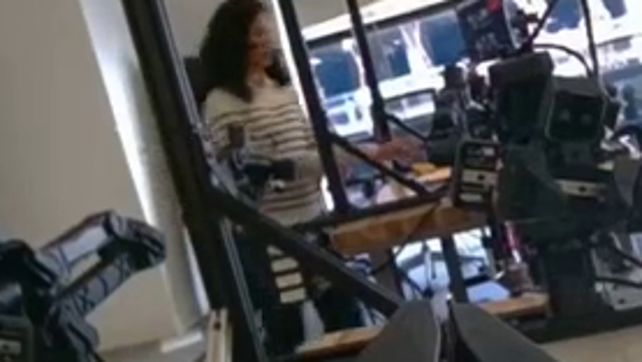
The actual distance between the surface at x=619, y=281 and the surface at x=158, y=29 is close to 54.3 centimetres.
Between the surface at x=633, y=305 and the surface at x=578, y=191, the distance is 22.3 centimetres.
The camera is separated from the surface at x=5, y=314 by 88.6 centimetres.
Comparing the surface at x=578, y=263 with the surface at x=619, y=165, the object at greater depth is the surface at x=578, y=263.
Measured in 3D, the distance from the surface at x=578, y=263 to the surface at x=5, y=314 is 63.5 centimetres.
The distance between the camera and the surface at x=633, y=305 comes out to 73.6 centimetres.
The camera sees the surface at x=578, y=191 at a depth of 58.4 centimetres.
